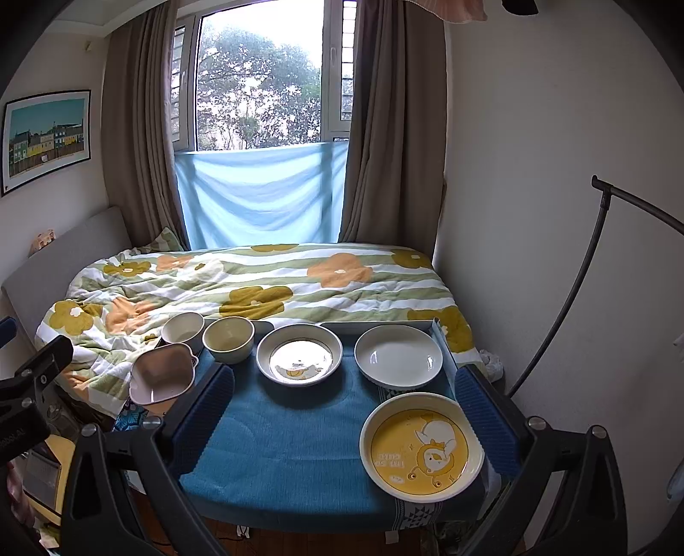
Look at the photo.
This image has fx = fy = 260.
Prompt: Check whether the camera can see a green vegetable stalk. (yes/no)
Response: no

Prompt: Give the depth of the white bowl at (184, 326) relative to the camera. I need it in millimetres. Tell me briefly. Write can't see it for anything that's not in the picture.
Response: Roughly 542 millimetres from the viewpoint.

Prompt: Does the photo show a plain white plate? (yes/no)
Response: yes

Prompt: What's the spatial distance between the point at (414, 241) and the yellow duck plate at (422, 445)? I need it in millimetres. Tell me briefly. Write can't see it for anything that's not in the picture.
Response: About 1489 millimetres.

